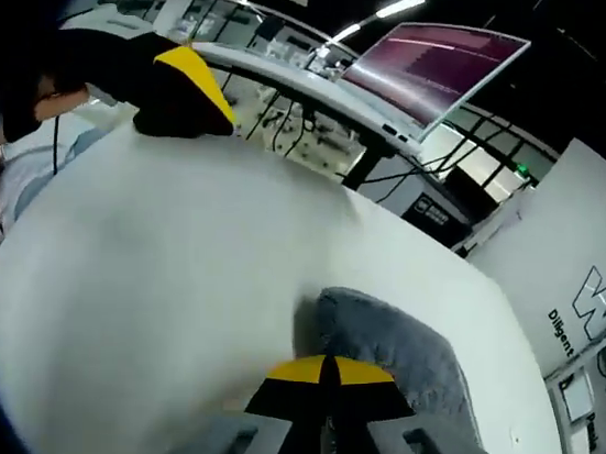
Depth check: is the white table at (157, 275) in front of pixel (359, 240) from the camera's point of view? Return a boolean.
True
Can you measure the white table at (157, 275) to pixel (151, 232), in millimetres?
Approximately 36 mm.
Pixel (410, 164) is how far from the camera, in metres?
Pixel (410, 164) sits about 2.012 m away.
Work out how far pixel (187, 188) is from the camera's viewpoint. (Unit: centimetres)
Close to 18.9 cm.
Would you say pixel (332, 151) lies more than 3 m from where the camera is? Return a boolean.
True
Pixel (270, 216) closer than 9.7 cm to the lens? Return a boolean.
False
